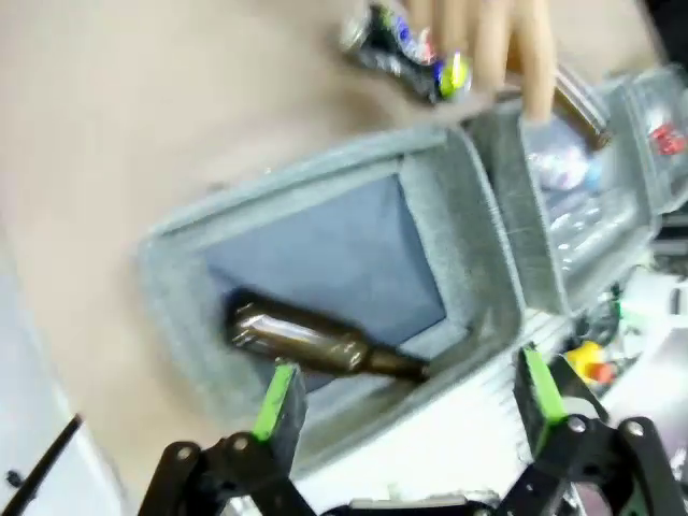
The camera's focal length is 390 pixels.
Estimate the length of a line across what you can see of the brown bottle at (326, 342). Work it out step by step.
Actual size ≈ 4.7 cm
Edges: (317, 371), (334, 319)
Size in pixels = √((334 - 317)² + (371 - 319)²) = 55 px
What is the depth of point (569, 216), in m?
0.442
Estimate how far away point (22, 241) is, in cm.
26.4
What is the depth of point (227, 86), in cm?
32.2
